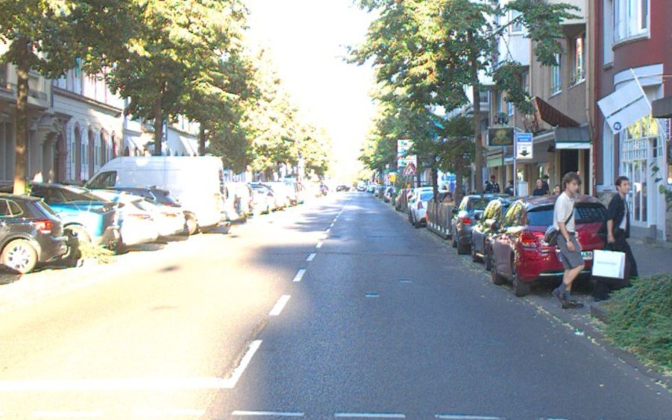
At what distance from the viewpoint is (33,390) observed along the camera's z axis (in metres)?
9.51

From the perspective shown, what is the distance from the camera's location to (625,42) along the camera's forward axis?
31.3 metres

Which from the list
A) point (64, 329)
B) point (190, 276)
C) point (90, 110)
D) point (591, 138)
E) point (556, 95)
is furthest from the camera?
point (90, 110)

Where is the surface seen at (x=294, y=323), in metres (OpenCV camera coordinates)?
(-0.49, 1.26, 14.13)

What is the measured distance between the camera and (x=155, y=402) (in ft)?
28.9

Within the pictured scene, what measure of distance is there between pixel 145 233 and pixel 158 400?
21827 mm

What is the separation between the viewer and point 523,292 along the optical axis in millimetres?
18853

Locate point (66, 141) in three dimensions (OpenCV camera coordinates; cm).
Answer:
(-1114, -270, 5020)

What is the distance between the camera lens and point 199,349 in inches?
465

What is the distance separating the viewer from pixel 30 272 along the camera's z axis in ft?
75.6

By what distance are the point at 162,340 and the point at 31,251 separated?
1096 cm

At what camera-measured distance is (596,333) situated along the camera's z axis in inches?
529

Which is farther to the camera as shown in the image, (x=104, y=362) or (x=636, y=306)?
(x=636, y=306)

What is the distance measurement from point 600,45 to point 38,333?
27145 millimetres

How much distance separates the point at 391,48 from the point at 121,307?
774 inches

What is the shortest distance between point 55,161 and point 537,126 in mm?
19247

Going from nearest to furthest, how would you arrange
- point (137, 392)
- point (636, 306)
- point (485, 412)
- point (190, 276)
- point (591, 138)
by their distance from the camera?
point (485, 412)
point (137, 392)
point (636, 306)
point (190, 276)
point (591, 138)

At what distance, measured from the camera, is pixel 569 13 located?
39.3 metres

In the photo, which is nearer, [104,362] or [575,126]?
[104,362]

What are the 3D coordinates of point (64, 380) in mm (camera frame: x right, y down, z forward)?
(-2226, 1334, 9988)

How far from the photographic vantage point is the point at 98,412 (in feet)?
28.0

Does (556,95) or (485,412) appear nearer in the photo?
(485,412)

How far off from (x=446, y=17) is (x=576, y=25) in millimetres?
6783
